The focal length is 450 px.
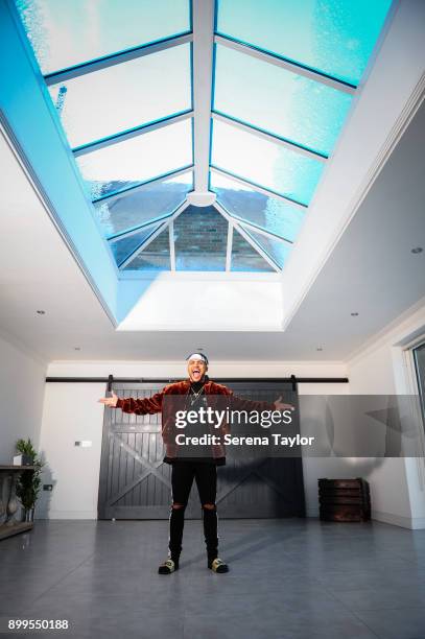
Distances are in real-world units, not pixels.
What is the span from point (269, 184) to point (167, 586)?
3.88 metres

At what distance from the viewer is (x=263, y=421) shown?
25.1ft

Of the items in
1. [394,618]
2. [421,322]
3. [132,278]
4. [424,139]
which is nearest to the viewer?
[394,618]

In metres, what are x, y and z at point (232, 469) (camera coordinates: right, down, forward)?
(0.32, 2.41, 7.25)

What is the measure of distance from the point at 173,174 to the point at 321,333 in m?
2.96

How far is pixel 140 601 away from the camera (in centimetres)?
244

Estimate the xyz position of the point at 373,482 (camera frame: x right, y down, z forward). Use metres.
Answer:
(2.39, 2.43, 6.69)

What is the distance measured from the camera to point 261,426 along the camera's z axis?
806cm

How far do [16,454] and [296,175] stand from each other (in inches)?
211

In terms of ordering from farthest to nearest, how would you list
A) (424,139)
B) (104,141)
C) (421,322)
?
(421,322)
(104,141)
(424,139)

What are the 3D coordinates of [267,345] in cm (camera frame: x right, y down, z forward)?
(84, 39, 686)

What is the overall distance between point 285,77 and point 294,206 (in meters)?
1.52

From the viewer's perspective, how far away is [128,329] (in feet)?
20.2

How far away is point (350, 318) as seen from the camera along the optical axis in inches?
225

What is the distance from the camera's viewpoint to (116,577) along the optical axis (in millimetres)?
3037

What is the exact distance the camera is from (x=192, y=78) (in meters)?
3.77

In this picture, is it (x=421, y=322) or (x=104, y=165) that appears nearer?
(x=104, y=165)

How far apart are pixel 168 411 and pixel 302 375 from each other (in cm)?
488

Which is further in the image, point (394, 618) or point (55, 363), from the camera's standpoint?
point (55, 363)

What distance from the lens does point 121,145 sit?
13.9 ft

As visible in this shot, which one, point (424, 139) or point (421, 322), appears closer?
point (424, 139)

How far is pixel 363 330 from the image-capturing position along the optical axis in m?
6.14

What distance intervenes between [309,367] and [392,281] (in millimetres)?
3543
